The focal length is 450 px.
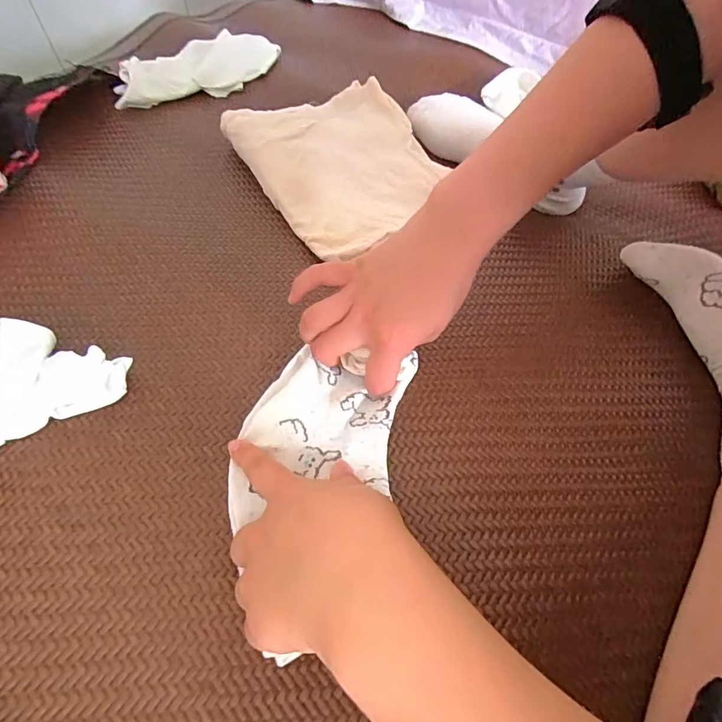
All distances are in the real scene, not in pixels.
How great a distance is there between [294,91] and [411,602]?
628 mm

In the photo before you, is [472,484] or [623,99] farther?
[472,484]

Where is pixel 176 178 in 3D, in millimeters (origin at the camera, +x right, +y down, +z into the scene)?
(-193, -191, 465)

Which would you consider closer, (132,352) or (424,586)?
(424,586)

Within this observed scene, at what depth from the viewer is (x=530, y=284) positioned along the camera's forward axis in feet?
1.315

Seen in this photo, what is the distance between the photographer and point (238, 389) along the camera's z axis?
0.326 m

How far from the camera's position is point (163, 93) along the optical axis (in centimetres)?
53.8

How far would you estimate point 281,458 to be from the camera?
28.8 cm

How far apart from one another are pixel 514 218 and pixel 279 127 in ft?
0.979

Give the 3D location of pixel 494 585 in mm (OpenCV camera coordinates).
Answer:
(75, 127, 253)

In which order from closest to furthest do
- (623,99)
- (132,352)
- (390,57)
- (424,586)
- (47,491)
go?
(424,586)
(623,99)
(47,491)
(132,352)
(390,57)

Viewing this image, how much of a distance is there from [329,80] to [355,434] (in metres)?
0.559

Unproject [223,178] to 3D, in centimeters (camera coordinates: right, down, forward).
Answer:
(-14.4, -19.1, 46.6)

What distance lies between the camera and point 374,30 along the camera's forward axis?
712mm

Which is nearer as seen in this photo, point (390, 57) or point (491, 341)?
point (491, 341)

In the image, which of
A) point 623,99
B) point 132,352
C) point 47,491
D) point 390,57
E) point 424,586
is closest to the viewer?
point 424,586

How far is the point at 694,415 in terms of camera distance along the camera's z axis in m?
0.334

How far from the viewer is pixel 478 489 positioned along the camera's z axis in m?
0.289

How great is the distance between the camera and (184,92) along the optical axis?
547mm

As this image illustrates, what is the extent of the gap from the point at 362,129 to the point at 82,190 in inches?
11.47

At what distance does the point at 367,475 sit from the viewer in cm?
28.4

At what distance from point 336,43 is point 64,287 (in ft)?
1.851

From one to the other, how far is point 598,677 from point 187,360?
0.324m
